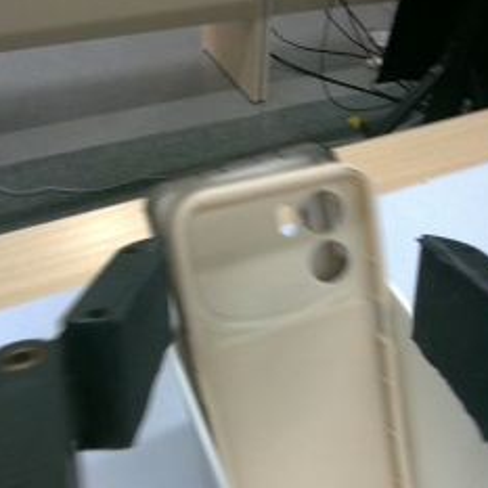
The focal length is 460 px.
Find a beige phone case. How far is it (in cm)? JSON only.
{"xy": [275, 252], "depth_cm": 17.5}
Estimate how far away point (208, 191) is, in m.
0.163
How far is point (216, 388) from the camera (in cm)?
17.6
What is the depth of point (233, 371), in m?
0.177
